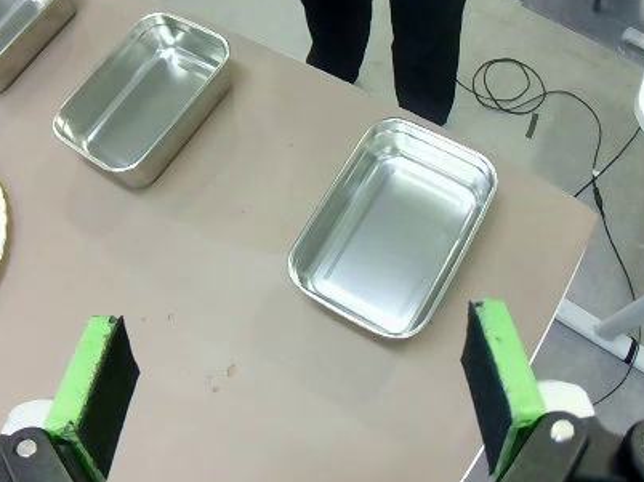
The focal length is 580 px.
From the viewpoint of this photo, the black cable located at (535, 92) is 158 centimetres away.
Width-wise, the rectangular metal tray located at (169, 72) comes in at 19 centimetres.
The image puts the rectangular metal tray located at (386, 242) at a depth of 53 centimetres.
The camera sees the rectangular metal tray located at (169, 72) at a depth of 64 centimetres.
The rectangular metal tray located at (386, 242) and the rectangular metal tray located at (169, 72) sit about 31 centimetres from each other.
